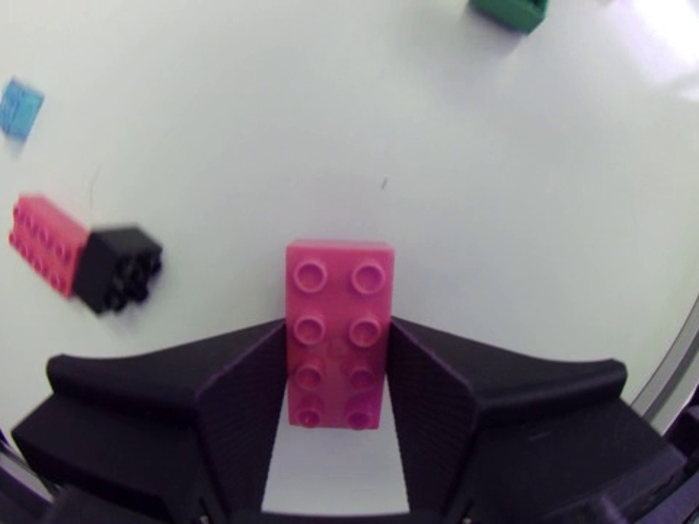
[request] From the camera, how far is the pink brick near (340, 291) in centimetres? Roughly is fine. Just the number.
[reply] 10
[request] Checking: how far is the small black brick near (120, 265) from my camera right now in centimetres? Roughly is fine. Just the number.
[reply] 10
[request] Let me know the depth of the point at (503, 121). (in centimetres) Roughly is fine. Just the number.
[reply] 12
